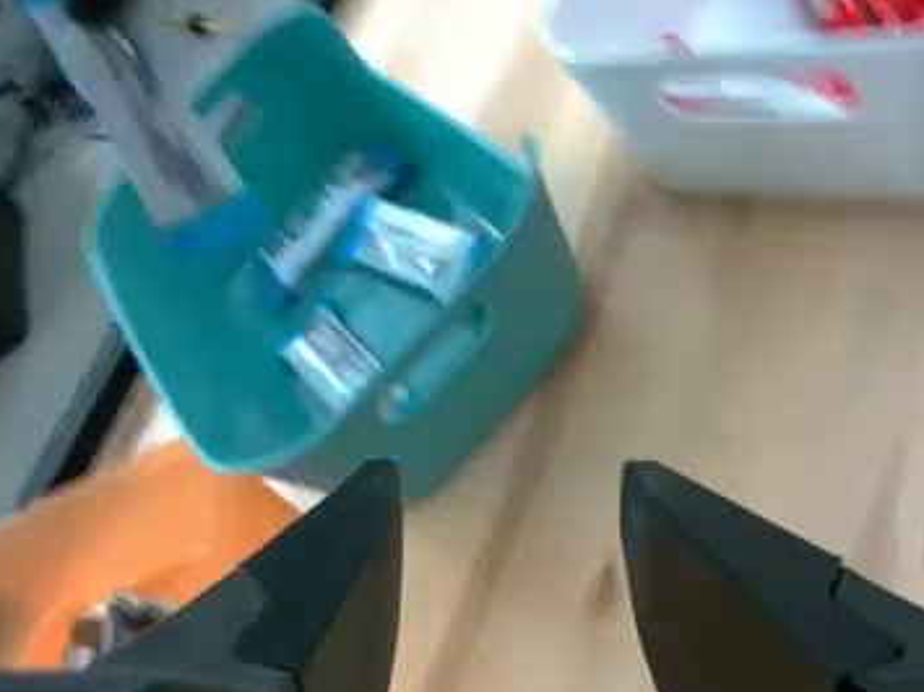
1. how far do the fingers have to go forward to get to the teal bin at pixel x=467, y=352
Use cm. Digits only.
14.9
2. Is the closest approach of the TCP's axis to the teal bin within 5 centimeters? Return a boolean.
true
